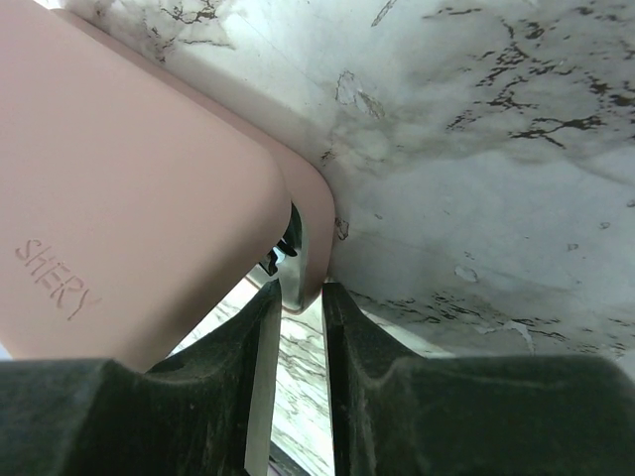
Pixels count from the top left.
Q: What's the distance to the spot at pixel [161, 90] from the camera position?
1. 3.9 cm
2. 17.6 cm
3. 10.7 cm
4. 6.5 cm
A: 3
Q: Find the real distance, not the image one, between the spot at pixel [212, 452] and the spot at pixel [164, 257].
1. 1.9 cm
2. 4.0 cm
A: 2
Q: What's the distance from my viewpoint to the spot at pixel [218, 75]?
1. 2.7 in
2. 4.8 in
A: 2
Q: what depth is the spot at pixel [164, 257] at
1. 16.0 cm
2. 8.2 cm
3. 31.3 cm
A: 2
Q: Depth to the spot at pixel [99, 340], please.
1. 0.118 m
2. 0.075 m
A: 2
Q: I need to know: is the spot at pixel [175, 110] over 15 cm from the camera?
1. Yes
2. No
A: 2
